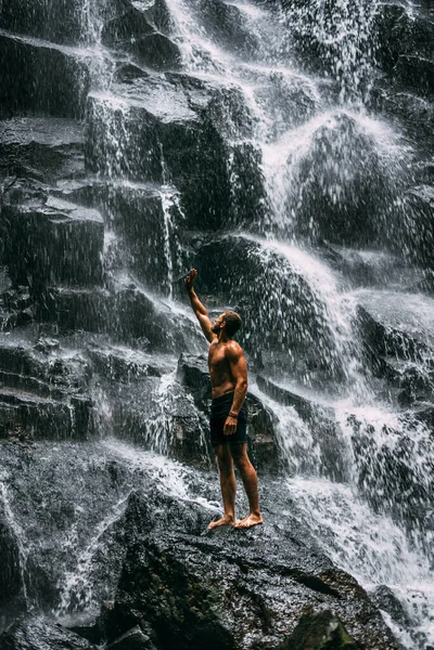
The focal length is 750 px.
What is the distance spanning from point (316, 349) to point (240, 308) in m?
1.67

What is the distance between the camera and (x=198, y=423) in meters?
11.7

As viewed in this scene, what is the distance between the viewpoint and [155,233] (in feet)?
51.0

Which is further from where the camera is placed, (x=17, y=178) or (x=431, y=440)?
(x=17, y=178)

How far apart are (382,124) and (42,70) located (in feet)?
28.6

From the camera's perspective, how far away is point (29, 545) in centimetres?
912

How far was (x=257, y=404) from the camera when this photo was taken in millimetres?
12016

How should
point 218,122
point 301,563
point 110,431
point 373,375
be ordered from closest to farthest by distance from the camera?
point 301,563 → point 110,431 → point 373,375 → point 218,122

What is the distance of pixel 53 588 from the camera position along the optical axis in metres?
8.88

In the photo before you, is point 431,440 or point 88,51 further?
point 88,51

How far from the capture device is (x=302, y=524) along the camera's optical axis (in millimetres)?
10078

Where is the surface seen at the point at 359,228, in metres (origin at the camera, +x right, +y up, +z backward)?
(3.34, 2.28, -17.61)

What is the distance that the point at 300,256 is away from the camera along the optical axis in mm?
16125

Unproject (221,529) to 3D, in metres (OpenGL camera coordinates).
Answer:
(0.05, -2.20, -8.09)

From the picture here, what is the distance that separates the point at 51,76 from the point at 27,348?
26.9 feet

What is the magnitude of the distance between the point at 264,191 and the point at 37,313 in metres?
6.03

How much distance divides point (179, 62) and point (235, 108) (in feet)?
8.62

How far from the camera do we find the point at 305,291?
1474 cm

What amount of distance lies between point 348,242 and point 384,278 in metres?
1.38

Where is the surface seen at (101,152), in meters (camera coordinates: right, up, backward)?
(-2.53, 3.78, -16.42)

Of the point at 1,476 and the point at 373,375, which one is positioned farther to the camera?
the point at 373,375

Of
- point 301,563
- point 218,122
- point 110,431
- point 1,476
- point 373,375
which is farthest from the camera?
point 218,122

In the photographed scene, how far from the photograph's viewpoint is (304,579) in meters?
7.39
